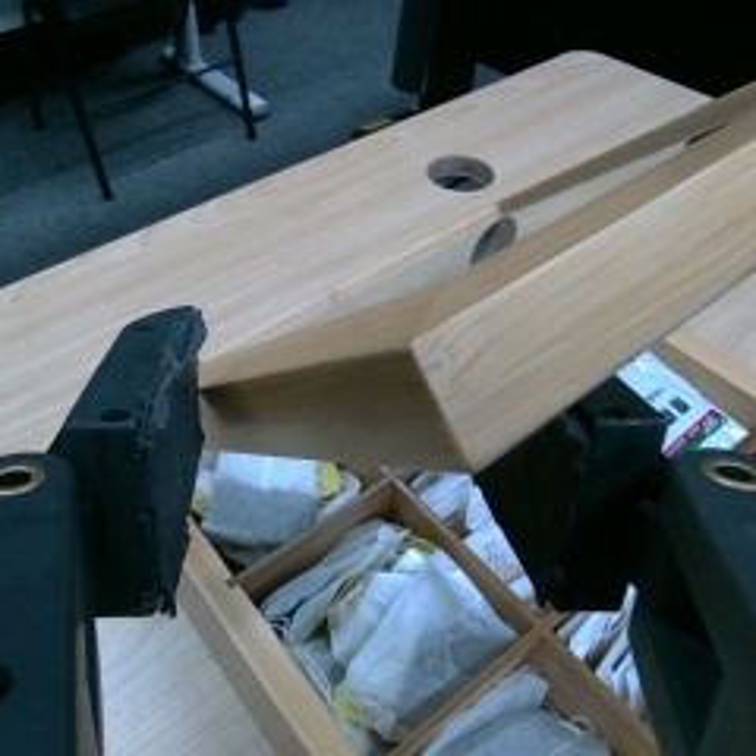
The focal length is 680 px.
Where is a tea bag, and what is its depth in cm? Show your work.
Location: (439, 637)
Endpoints: (362, 709), (478, 593)
Size in the image = √((478 − 362)² + (709 − 593)²) = 164 px
True size ≈ 5.1 cm
Distance = focal length × true size ÷ size in the image = 680 × 5.1 ÷ 164 = 21.1 cm
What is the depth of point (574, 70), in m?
0.62
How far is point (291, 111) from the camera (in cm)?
192.9
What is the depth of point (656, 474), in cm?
8.0
